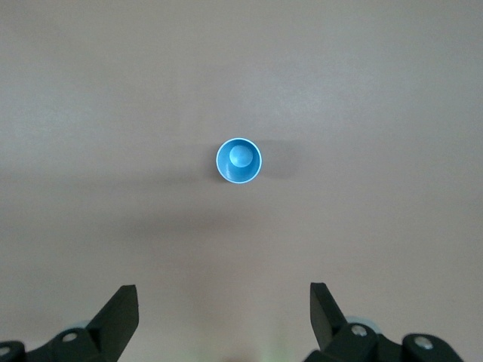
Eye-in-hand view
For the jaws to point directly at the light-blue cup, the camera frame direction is up.
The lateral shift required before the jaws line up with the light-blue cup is 0.6 cm right.
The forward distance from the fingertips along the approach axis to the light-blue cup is 43.7 cm.
